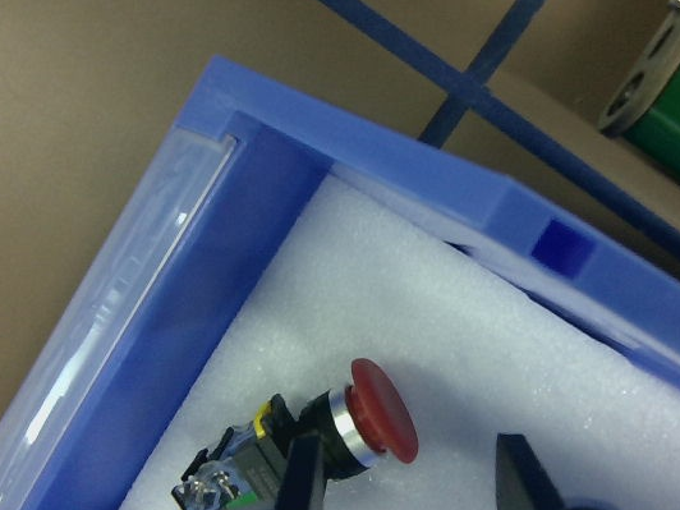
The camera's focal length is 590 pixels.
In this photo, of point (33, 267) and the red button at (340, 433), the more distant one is point (33, 267).
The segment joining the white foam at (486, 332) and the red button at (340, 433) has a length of 70 millimetres.
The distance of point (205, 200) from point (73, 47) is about 117 millimetres.
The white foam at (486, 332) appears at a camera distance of 221 millimetres.
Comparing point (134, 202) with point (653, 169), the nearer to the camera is point (134, 202).
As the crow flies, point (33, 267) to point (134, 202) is 84 millimetres.
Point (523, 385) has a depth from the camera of 221 millimetres.
